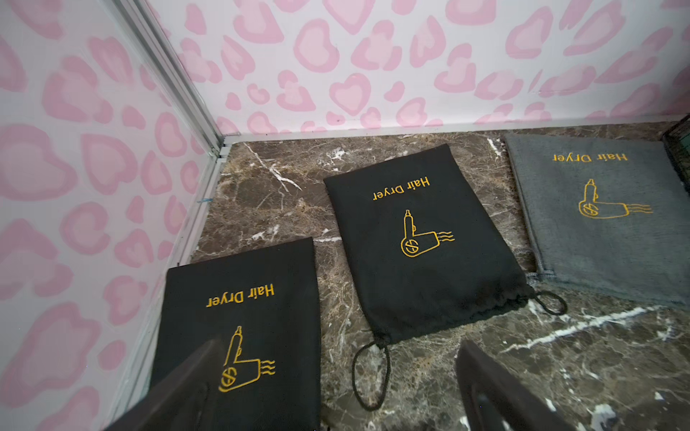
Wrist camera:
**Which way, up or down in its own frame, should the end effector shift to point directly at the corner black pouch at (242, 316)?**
It's down.

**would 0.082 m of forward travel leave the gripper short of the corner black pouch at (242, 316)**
Yep.

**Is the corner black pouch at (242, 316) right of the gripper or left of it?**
For the corner black pouch at (242, 316), it's left.

